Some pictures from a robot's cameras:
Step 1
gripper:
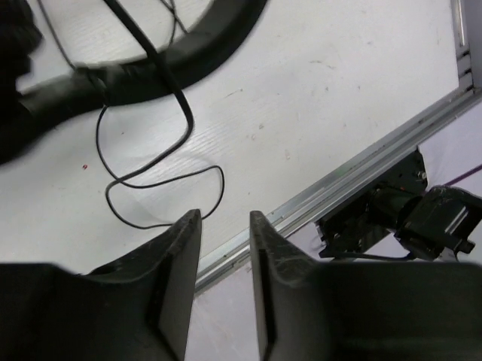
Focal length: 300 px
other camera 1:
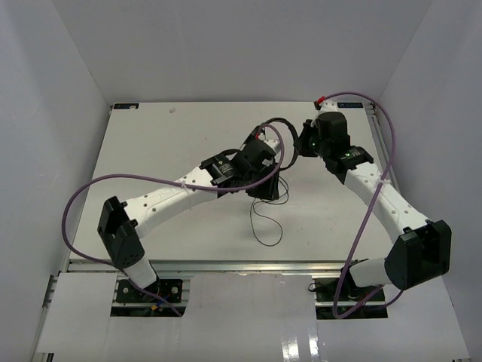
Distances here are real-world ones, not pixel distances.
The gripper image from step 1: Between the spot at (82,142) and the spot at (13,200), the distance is 0.082 m.
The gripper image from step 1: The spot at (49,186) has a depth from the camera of 0.280 m.
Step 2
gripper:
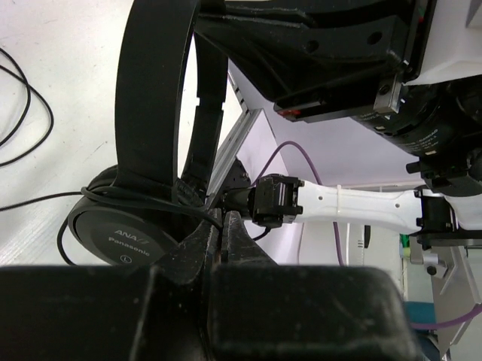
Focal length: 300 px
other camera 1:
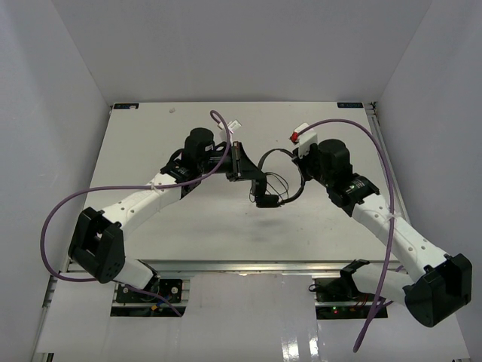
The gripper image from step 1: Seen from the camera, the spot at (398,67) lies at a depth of 0.402 m.
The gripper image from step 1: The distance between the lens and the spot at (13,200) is 0.271 m.
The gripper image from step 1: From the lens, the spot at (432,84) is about 0.435 m away.
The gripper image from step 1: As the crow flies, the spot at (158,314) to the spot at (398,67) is 0.452 m.
